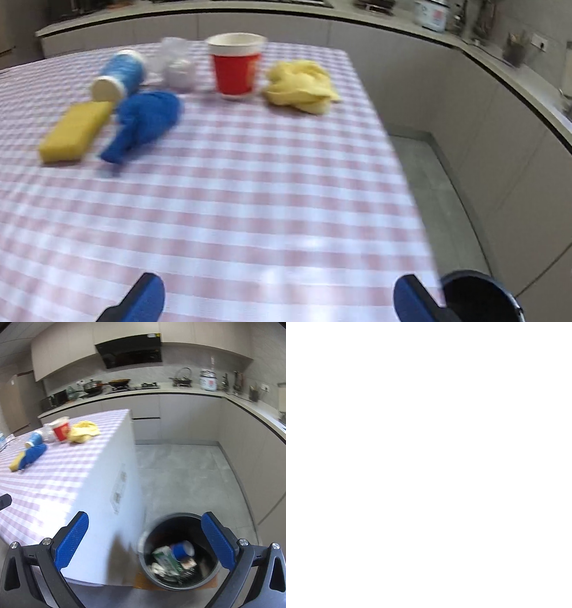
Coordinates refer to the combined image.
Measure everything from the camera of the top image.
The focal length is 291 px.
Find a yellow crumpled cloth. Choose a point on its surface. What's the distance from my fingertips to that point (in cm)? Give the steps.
Where the fingertips would meet: at (275, 270), depth ≈ 13.1 cm
Yellow crumpled cloth: at (299, 86), depth ≈ 34.4 cm
Forward = object depth − fingertip depth = 34.4 − 13.1 = 21.3 cm
Right of the fingertips ≈ 2.9 cm
Down from the fingertips ≈ -16.9 cm
Total distance = √(forward² + right² + down²) = √(21.3² + 2.9² + (-16.9)²) = 27.3 cm
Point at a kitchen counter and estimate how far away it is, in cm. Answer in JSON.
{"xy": [348, 11], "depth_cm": 145.5}
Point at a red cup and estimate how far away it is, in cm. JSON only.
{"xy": [236, 69], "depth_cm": 34.5}
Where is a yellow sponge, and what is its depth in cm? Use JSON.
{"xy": [74, 132], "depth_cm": 27.6}
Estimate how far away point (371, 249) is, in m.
0.220
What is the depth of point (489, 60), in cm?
119.3
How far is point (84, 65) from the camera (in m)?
0.501
